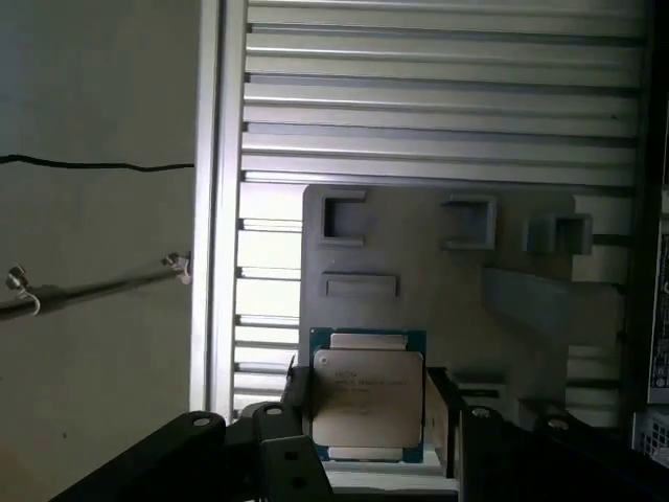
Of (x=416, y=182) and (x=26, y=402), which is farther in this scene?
(x=26, y=402)

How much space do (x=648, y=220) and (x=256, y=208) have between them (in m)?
0.309

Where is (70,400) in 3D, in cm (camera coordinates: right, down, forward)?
(-78.6, 42.7, 121.2)

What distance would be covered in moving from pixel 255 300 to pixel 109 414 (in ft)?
3.741

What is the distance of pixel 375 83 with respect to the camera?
0.333 metres

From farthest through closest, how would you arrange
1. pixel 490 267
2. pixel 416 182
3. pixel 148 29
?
pixel 148 29 > pixel 416 182 > pixel 490 267

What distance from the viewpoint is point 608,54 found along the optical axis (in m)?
0.327

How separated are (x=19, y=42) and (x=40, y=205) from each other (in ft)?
1.553

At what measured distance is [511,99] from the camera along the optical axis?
331 millimetres

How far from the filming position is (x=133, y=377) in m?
1.200

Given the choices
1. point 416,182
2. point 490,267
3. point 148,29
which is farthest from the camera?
point 148,29

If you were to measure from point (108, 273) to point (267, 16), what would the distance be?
3.541ft

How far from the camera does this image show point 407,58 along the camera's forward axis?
1.089ft

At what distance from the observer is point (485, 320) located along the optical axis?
1.091ft

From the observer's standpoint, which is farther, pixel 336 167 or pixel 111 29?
pixel 111 29

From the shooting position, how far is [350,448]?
15.8cm

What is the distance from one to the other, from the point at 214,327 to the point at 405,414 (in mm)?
228

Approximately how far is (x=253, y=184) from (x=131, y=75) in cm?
108.6

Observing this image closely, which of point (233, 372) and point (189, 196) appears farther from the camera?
point (189, 196)

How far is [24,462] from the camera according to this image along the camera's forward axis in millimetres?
1231

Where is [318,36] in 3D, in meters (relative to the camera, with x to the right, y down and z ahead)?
(-0.014, -0.178, 0.333)

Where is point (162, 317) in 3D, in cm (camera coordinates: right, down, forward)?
(-50.0, 17.7, 119.0)

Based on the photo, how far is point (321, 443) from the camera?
0.522ft
